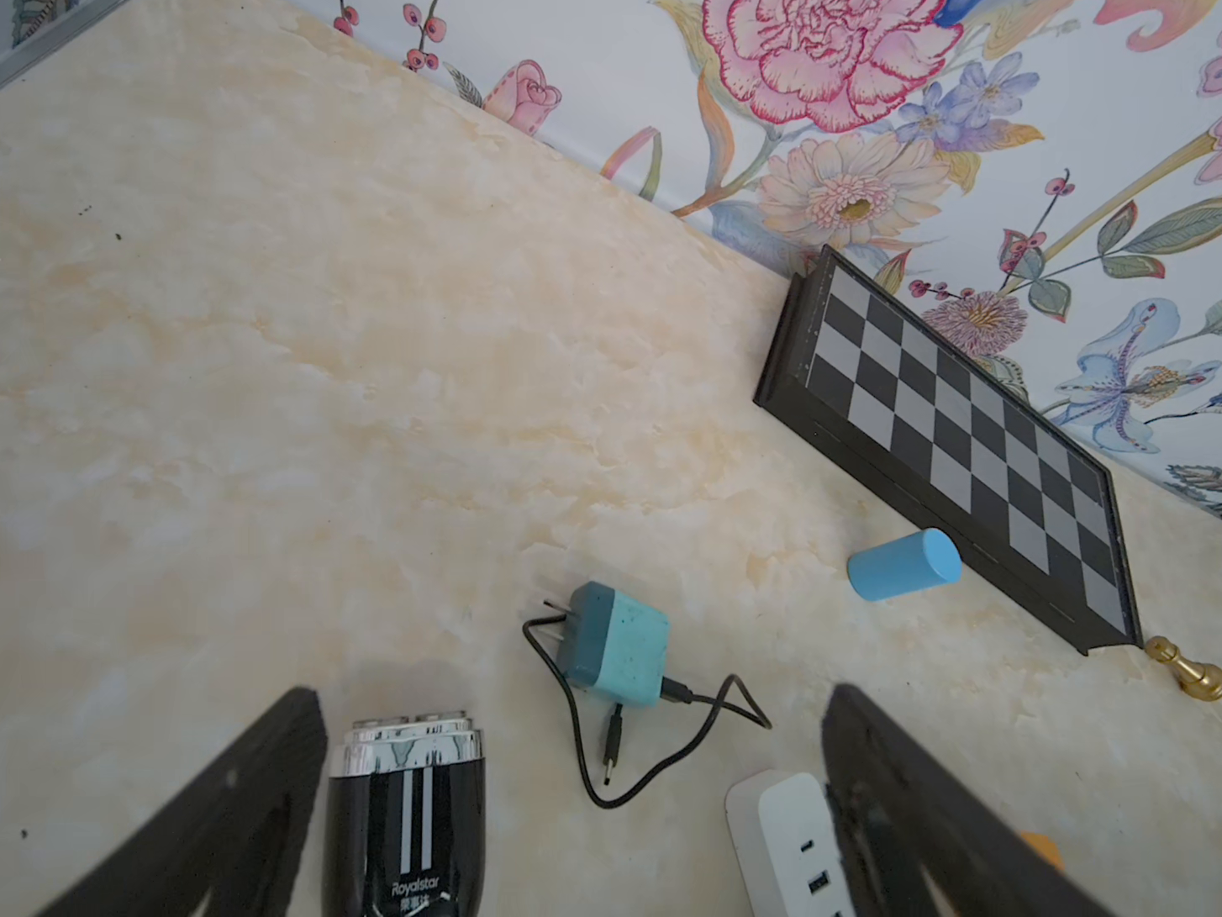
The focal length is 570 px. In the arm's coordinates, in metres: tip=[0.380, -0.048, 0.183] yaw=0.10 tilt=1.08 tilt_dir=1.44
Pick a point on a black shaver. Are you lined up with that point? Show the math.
Black shaver: pixel (402, 817)
Where the gripper would land, going straight down: (422, 753)
Error right in the picture ≈ -0.004 m
Error up in the picture ≈ -0.018 m
Picture right, in the arm's axes = (cos(yaw), sin(yaw)) = (cos(0.10), sin(0.10)) = (0.995, 0.100)
Picture up, in the arm's axes = (-sin(yaw), cos(yaw)) = (-0.100, 0.995)
Move = error right * picture right + error up * picture up = -0.004 * (0.995, 0.100) + (-0.018) * (-0.100, 0.995) = (-0.002, -0.018) m
Goal = tip + move = (0.380, -0.048) + (-0.002, -0.018) = (0.378, -0.066) m
Distance to move = sqrt((-0.002)^2 + (-0.018)^2) = 0.018 m
Lined up (within 0.02 m)? 0.018 < 0.02, so yes
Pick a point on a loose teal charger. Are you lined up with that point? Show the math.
Loose teal charger: pixel (615, 645)
Where the gripper would land, going straight down: (422, 753)
Error right in the picture ≈ 0.082 m
Error up in the picture ≈ 0.041 m
Picture right, in the arm's axes = (cos(yaw), sin(yaw)) = (cos(0.10), sin(0.10)) = (0.995, 0.100)
Picture up, in the arm's axes = (-sin(yaw), cos(yaw)) = (-0.100, 0.995)
Move = error right * picture right + error up * picture up = 0.082 * (0.995, 0.100) + 0.041 * (-0.100, 0.995) = (0.077, 0.049) m
Goal = tip + move = (0.380, -0.048) + (0.077, 0.049) = (0.457, 0.001) m
Distance to move = sqrt(0.077^2 + 0.049^2) = 0.091 m
Lined up (within 0.02 m)? 0.091 >= 0.02, so no
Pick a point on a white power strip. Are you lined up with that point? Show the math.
White power strip: pixel (781, 832)
Where the gripper would land, going straight down: (422, 753)
Error right in the picture ≈ 0.165 m
Error up in the picture ≈ -0.027 m
Picture right, in the arm's axes = (cos(yaw), sin(yaw)) = (cos(0.10), sin(0.10)) = (0.995, 0.100)
Picture up, in the arm's axes = (-sin(yaw), cos(yaw)) = (-0.100, 0.995)
Move = error right * picture right + error up * picture up = 0.165 * (0.995, 0.100) + (-0.027) * (-0.100, 0.995) = (0.167, -0.010) m
Goal = tip + move = (0.380, -0.048) + (0.167, -0.010) = (0.547, -0.058) m
Distance to move = sqrt(0.167^2 + (-0.010)^2) = 0.167 m
Lined up (within 0.02 m)? 0.167 >= 0.02, so no
